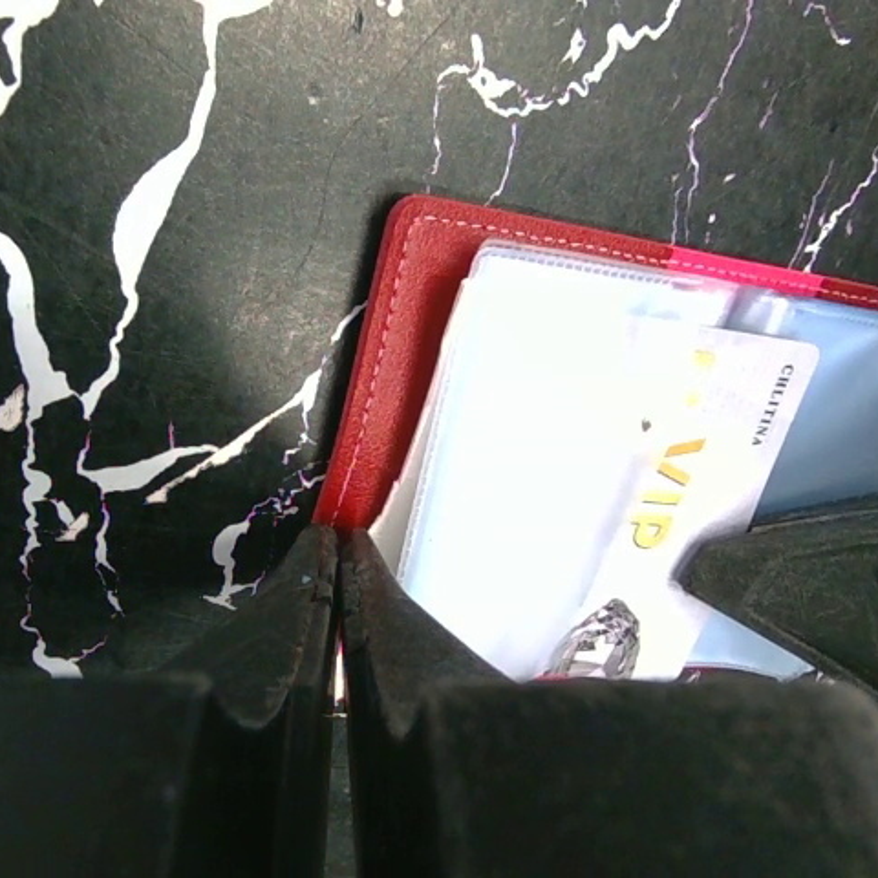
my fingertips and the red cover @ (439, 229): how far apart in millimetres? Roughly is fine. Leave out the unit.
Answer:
59
